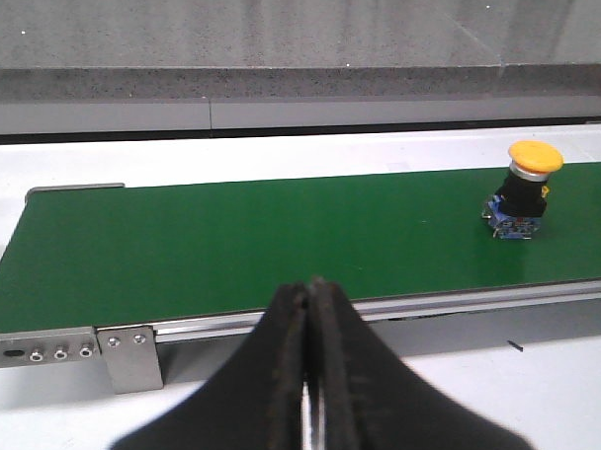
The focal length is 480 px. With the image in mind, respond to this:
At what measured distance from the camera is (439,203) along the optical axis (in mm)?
425

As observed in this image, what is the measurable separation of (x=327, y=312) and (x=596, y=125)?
74.7 cm

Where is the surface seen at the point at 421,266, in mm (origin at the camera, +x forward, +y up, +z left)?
(362, -31, -90)

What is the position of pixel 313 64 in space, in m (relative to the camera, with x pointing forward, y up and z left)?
(0.579, 0.194, -0.016)

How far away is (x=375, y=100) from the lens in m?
0.620

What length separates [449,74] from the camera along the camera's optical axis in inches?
23.75

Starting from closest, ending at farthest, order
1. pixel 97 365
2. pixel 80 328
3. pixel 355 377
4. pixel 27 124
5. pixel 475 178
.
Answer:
pixel 355 377
pixel 80 328
pixel 97 365
pixel 475 178
pixel 27 124

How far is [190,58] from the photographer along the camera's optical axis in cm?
57.0

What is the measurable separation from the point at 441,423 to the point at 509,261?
33.8 centimetres

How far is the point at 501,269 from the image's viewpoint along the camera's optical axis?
1.192ft

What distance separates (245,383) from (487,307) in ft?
1.051

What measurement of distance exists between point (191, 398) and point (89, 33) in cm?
65.8

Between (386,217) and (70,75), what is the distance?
0.388 metres

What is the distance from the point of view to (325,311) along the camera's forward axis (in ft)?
0.330

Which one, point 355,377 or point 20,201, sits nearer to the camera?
point 355,377

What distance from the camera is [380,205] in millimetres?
419

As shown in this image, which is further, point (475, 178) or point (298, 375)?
point (475, 178)

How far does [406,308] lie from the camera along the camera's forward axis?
0.342 metres

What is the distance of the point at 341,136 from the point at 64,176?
337 mm

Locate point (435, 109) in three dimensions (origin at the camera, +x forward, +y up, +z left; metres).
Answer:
(0.647, 0.156, -0.182)

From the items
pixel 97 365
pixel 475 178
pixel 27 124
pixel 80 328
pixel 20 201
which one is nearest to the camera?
pixel 80 328

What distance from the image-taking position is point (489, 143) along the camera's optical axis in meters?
0.642

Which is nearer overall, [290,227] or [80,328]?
[80,328]
